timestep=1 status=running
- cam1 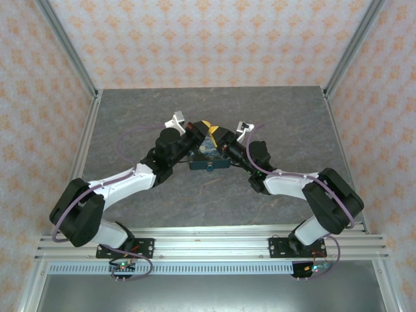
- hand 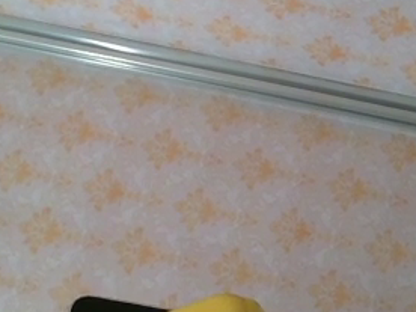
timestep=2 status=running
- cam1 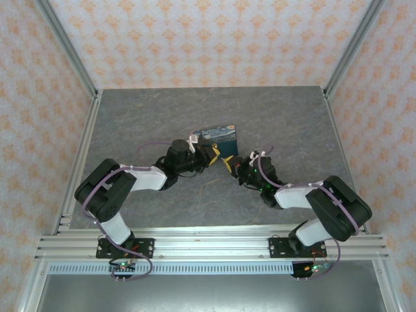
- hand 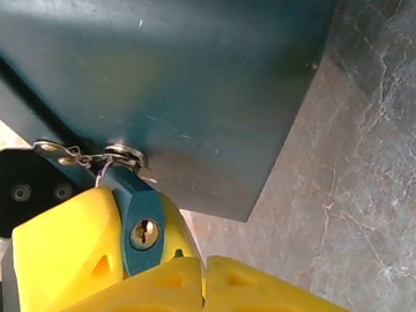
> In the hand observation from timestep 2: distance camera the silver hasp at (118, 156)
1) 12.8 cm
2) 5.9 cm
1) 12.8 cm
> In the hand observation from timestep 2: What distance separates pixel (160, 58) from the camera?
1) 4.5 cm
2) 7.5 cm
2) 7.5 cm
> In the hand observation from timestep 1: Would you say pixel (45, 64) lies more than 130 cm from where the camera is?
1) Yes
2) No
2) No
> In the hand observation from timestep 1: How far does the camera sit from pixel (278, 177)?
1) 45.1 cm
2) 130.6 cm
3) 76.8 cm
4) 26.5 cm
3) 76.8 cm
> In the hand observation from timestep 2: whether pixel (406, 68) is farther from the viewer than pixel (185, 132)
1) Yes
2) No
1) Yes
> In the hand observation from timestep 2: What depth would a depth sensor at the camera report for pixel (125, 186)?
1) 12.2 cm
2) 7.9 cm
1) 12.2 cm
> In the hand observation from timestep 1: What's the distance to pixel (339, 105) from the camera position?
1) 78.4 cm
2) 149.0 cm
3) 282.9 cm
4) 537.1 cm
1) 78.4 cm
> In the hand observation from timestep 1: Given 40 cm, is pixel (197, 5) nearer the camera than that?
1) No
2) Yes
1) No
